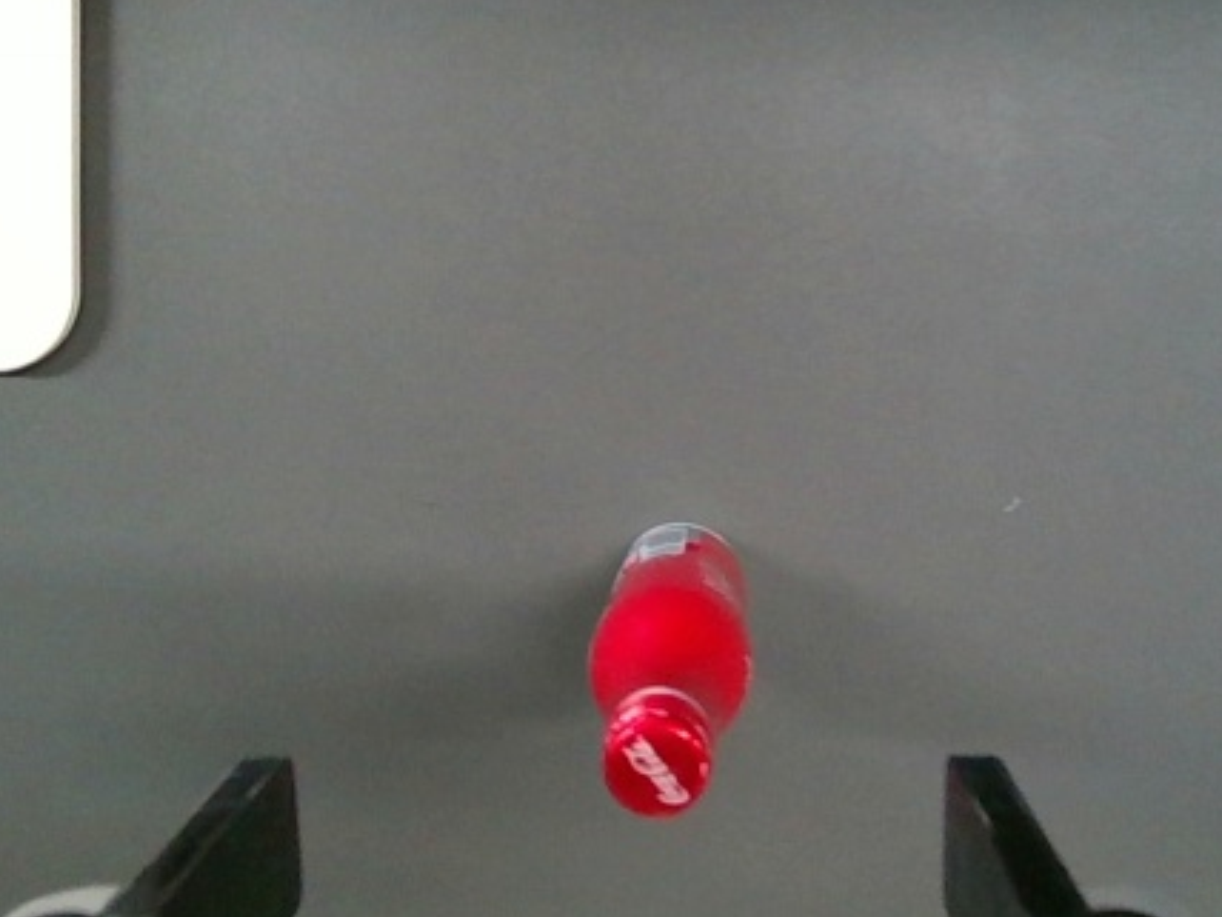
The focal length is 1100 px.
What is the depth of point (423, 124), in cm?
44.9
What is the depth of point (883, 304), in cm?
45.0
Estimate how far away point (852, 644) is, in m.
0.461
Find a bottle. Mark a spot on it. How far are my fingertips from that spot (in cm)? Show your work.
Where the fingertips would meet: pixel (609, 776), depth ≈ 15.5 cm
Bottle: pixel (669, 652), depth ≈ 33.0 cm
Ahead = object depth − fingertip depth = 33.0 − 15.5 = 17.5 cm
Right of the fingertips ≈ 0.7 cm
Down from the fingertips ≈ 2.3 cm
Straight-line distance = √(ahead² + right² + down²) = √(17.5² + 0.7² + 2.3²) = 17.7 cm
